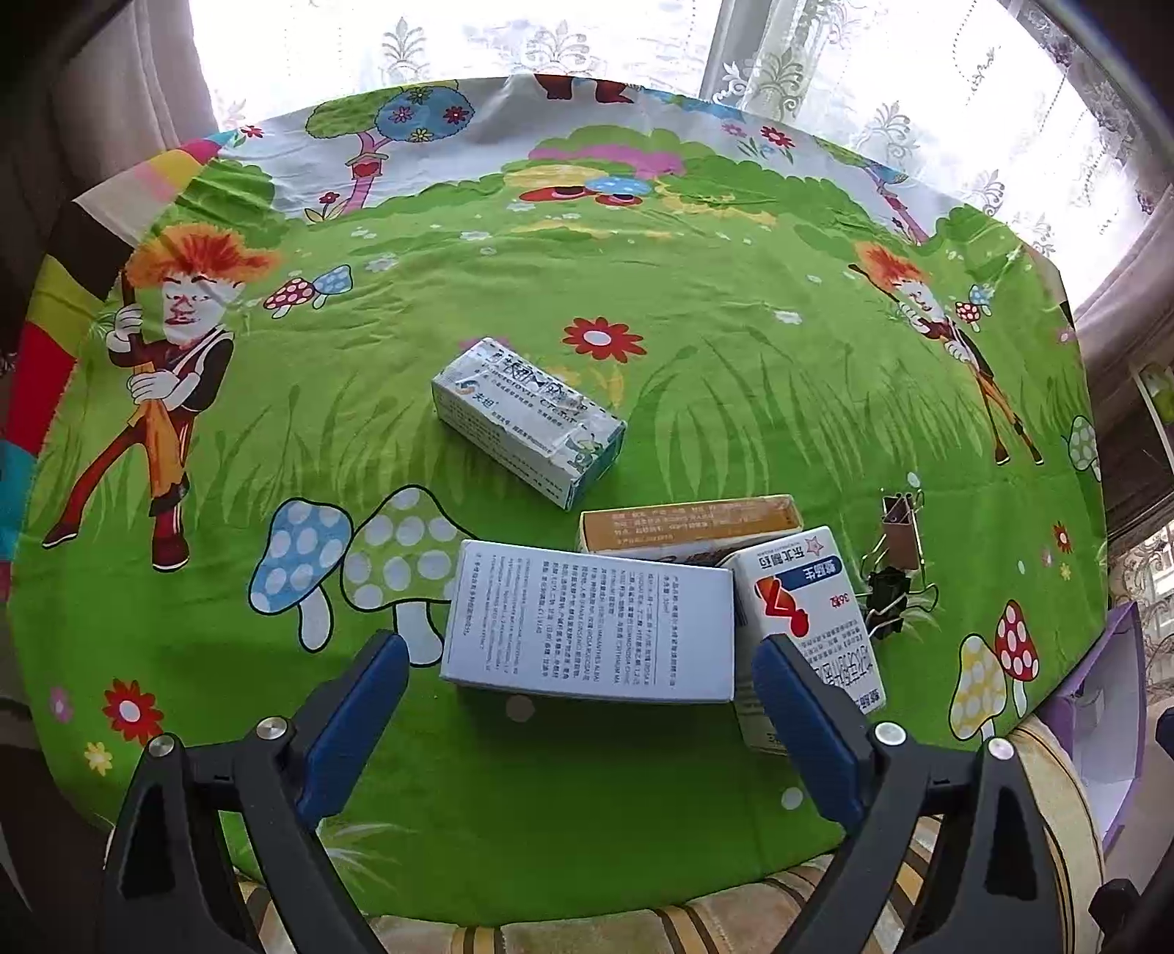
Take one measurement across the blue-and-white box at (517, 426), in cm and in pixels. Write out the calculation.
Physical size ≈ 3.9 cm
Edges: (495, 459), (553, 376)
Size in the image = √((553 − 495)² + (459 − 376)²) = 101 px
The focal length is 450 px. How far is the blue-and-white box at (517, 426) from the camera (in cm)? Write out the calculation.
Depth = focal length × physical size / size in the image = 450 × 3.9 / 101 = 17.4 cm
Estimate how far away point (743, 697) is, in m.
0.140
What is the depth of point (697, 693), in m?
0.118
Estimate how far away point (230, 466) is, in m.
0.169
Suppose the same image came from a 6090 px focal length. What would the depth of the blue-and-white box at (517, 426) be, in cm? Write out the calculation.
Depth = focal length × physical size / size in the image = 6090 × 3.9 / 101 = 235.2 cm
